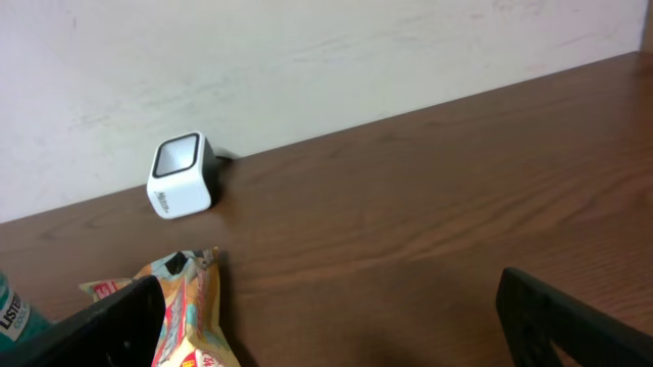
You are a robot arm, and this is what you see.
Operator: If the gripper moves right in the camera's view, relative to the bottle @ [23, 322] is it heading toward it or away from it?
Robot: Away from it.
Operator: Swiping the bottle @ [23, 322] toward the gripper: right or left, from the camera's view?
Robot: Right.
